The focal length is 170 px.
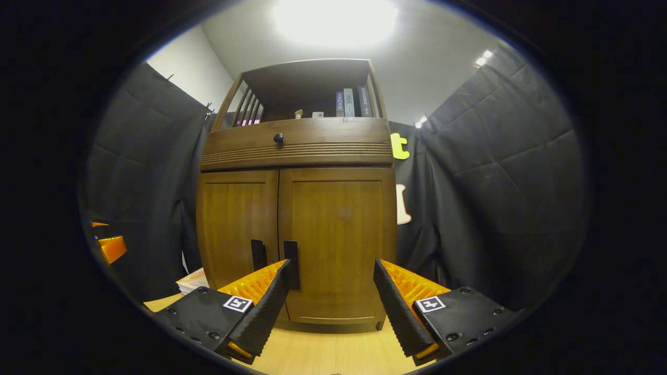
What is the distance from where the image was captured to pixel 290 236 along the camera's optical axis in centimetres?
36.7

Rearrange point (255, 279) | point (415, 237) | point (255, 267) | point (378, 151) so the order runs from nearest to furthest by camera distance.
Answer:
point (255, 279)
point (255, 267)
point (378, 151)
point (415, 237)

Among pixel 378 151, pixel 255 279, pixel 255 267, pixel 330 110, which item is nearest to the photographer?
pixel 255 279

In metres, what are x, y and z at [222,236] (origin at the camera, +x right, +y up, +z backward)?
(-0.304, -0.140, -0.366)

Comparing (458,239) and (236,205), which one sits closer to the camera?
(236,205)

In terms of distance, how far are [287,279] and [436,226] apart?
1168mm

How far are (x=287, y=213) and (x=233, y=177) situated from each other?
0.627 ft

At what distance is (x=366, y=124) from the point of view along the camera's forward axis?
41.9cm

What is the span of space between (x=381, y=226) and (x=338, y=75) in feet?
2.464

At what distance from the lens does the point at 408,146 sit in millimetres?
1341

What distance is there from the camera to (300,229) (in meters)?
0.368

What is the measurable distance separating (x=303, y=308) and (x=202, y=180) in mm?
503

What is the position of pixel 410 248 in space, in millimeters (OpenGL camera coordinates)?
(586, -501, -1129)

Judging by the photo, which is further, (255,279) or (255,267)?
(255,267)

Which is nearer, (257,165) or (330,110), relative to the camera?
(257,165)

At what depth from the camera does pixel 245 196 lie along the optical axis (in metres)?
0.381

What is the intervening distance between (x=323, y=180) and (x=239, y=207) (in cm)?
22.9

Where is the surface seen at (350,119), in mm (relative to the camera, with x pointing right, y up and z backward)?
(43, 228, -424)

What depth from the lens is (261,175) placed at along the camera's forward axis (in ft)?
1.276

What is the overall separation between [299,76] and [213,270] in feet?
3.133

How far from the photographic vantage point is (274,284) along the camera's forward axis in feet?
0.323

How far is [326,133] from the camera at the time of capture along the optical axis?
0.413 metres

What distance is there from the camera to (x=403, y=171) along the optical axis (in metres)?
1.277
